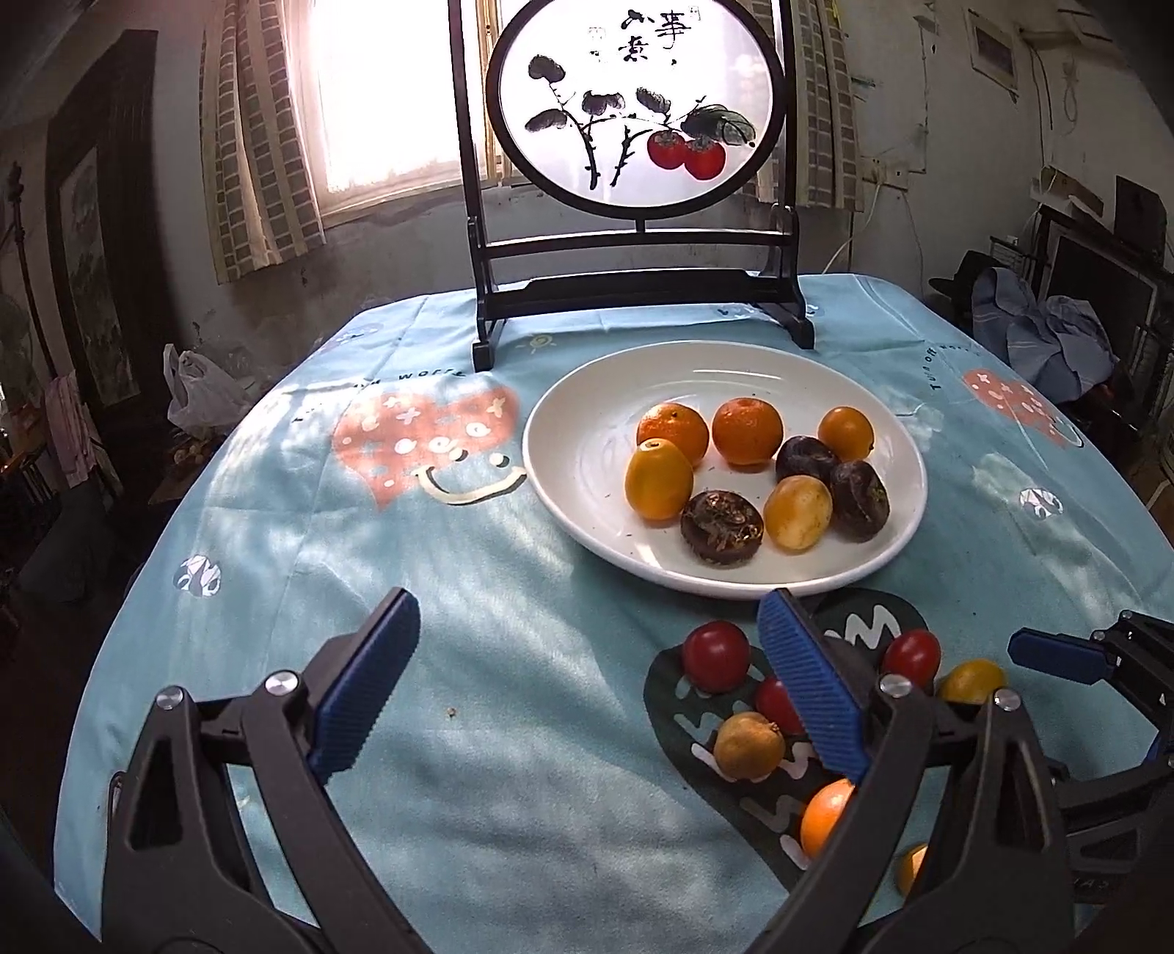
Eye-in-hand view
Against the light blue patterned cloth seen at column 532, row 796, in depth from the camera, the white plate seen at column 580, row 432 is farther.
The translation of the light blue patterned cloth seen at column 532, row 796 that puts it where the yellow fruit seen at column 658, row 481 is, in camera coordinates, is 58 mm right, 121 mm up and 88 mm forward.
